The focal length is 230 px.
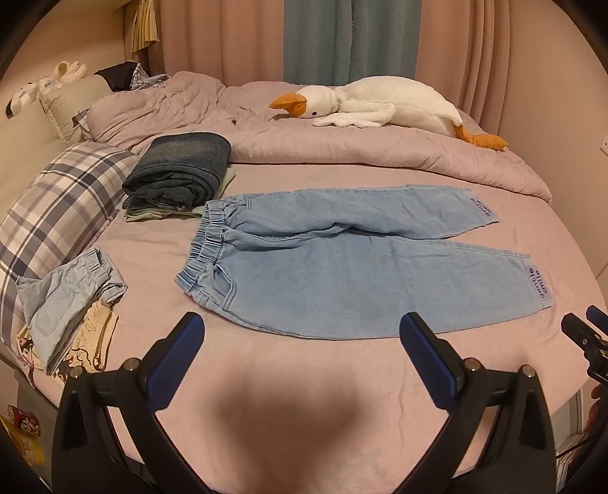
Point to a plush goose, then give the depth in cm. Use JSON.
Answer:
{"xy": [384, 103], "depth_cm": 62.6}

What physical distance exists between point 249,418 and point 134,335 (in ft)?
0.675

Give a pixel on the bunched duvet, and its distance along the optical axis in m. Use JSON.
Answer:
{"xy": [380, 152], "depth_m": 0.553}

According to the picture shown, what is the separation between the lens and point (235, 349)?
0.855 ft

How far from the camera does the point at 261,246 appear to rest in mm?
360

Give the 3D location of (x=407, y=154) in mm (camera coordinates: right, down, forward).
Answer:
(276, -253, 551)

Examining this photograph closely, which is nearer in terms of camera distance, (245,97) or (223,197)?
(223,197)

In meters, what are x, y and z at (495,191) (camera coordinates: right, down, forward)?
(0.605, -0.181, 0.542)

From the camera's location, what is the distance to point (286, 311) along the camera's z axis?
11.42 inches

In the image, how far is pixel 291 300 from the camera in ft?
0.990

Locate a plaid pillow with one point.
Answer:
[57, 205]

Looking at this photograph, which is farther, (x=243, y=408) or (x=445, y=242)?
(x=445, y=242)

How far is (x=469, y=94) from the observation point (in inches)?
37.05

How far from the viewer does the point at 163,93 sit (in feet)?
2.229

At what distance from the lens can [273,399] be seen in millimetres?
219

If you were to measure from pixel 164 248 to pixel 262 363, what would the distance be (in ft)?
0.912

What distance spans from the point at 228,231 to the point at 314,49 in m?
1.205

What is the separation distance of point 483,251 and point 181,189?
1.990 feet

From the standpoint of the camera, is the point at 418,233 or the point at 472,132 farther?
the point at 472,132

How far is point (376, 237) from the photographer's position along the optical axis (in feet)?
1.277
